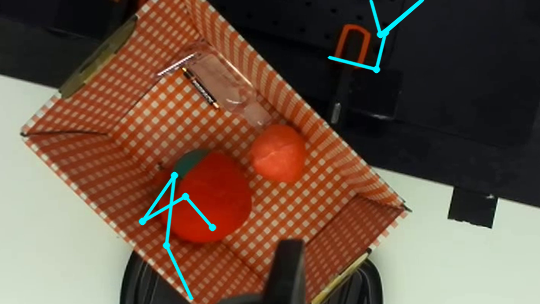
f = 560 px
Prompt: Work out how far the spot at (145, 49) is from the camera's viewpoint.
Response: about 49.7 cm

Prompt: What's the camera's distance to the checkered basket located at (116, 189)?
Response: about 50.1 cm

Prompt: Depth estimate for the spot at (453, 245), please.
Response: about 56.9 cm

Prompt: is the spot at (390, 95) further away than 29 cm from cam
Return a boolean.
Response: true

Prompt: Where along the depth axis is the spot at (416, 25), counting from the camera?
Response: about 54.0 cm

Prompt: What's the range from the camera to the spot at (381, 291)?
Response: about 54.5 cm

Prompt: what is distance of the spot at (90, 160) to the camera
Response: about 50.6 cm

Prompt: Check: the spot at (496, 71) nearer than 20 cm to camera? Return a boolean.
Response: false

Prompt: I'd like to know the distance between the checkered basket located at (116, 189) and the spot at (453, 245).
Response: about 33.5 cm

